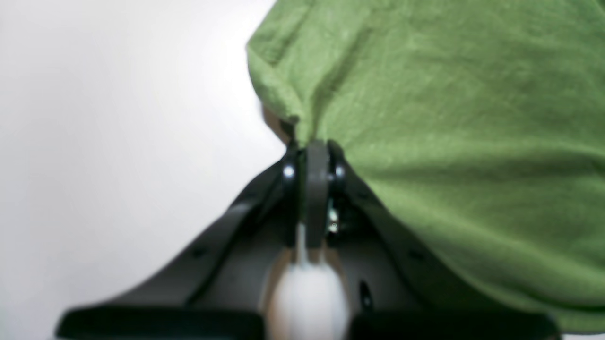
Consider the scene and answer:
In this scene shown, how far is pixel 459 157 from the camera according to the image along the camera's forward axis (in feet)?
0.40

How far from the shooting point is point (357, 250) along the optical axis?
0.279ft

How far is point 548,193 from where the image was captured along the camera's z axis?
0.402ft

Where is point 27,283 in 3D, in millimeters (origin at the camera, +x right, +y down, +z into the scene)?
(-131, 52, 117)

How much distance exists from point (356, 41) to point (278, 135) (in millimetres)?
64

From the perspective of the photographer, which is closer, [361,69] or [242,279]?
[242,279]

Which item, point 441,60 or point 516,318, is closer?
point 516,318

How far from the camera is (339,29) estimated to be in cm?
13.2

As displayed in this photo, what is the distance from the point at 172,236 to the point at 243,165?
48 mm

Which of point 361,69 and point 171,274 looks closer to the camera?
point 171,274

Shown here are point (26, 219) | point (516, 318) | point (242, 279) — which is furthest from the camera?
point (26, 219)

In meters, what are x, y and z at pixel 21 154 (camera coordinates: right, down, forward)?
(-0.139, -0.009, 0.122)

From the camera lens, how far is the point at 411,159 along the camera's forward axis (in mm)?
122

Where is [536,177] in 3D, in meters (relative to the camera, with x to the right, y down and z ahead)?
(0.111, 0.002, 0.123)

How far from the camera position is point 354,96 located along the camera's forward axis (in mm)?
131

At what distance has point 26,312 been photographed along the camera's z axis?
0.378 ft

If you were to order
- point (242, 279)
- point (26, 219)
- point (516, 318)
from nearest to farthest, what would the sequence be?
point (516, 318) → point (242, 279) → point (26, 219)

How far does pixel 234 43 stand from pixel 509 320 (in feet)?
0.49

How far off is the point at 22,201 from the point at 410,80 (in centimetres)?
20.0

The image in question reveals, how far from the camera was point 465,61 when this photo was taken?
0.438ft

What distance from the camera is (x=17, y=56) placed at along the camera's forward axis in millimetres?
123

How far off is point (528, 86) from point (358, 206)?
12.2cm
